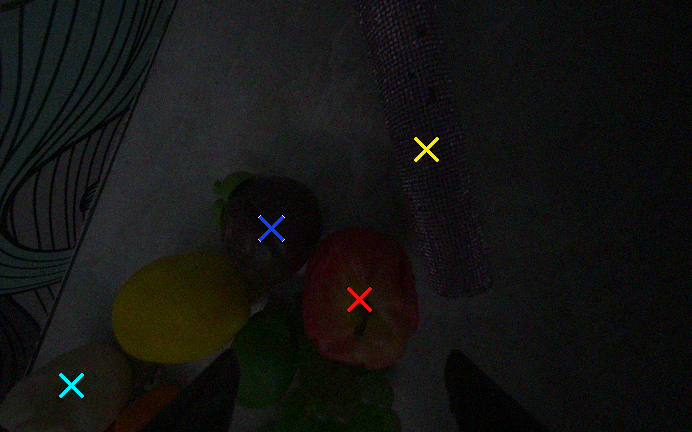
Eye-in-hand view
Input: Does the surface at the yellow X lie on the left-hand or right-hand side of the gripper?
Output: Should be right.
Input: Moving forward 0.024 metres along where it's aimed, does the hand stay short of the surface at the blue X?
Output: yes
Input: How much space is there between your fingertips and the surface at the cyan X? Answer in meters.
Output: Close to 0.215 metres.
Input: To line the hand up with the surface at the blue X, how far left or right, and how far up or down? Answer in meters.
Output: Needs 0.035 metres to the left and 0.028 metres up to point at the surface at the blue X.
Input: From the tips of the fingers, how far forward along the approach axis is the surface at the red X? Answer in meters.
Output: That'd be 0.027 metres.
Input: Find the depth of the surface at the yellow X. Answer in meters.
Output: Close to 0.128 metres.
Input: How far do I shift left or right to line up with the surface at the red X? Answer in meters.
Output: 0.010 metres to the right to line up with the surface at the red X.
